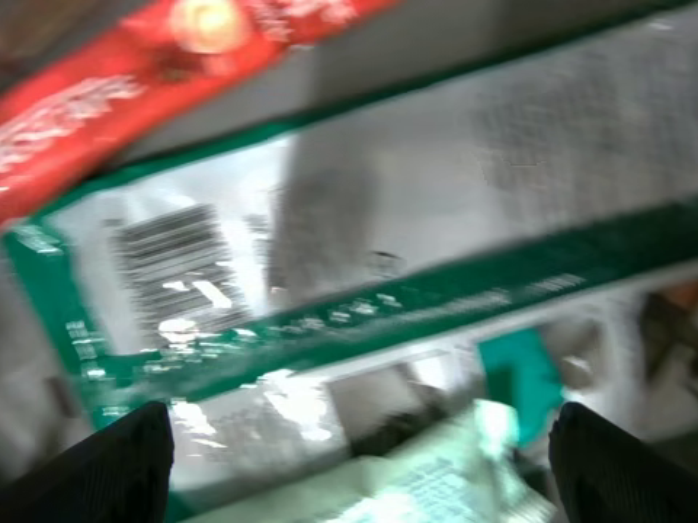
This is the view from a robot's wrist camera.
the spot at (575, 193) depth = 13.6 centimetres.
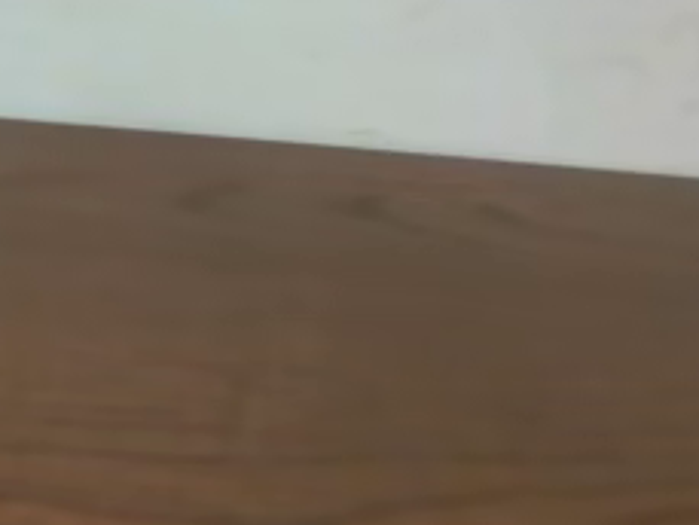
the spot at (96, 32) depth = 56.1 centimetres.
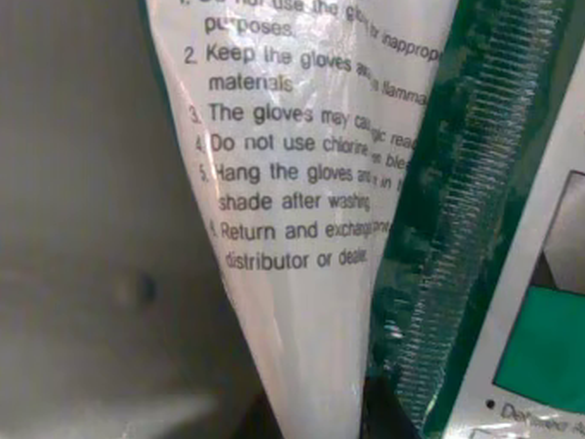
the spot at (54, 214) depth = 9.8 centimetres.
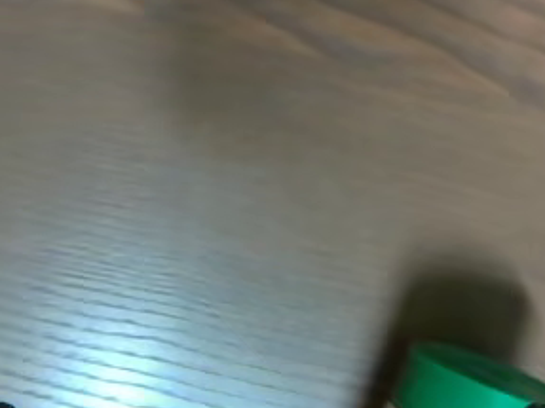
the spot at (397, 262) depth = 27.1 centimetres.
